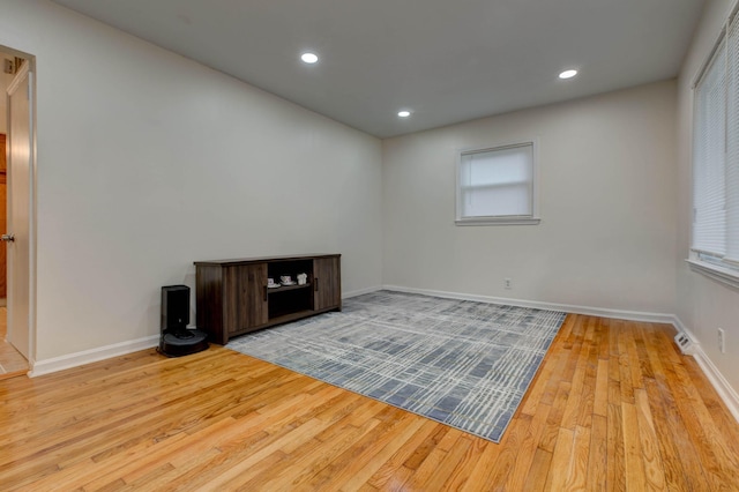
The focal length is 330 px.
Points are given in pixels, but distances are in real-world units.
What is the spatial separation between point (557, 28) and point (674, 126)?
2.00 metres

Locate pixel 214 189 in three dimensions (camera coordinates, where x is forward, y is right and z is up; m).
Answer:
(3.33, -1.57, 0.57)

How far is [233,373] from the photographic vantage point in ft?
7.55

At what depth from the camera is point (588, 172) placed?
3947 millimetres

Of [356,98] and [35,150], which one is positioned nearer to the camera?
[35,150]

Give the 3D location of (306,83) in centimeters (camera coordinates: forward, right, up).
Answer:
(364, -70, 180)

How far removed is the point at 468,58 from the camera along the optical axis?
310 cm

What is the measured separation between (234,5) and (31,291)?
2518 millimetres

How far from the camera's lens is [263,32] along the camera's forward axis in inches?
107

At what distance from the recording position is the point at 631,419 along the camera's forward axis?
5.58ft

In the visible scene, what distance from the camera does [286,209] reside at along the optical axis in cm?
412

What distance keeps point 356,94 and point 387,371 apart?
3133mm

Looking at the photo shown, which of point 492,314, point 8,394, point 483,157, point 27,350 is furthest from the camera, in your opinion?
point 483,157

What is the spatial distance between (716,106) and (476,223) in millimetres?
2688

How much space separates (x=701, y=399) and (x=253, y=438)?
2.51 metres

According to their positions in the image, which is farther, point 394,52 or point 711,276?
point 394,52

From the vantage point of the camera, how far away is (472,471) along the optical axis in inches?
52.6

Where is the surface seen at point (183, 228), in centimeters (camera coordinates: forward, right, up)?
(309, -175, 17)

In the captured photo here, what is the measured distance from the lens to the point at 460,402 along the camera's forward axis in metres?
1.89

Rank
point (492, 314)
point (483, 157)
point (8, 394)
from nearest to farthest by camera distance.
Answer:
point (8, 394), point (492, 314), point (483, 157)

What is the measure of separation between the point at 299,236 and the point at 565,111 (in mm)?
3684

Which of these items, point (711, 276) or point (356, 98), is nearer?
point (711, 276)

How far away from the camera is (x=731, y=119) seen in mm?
1953
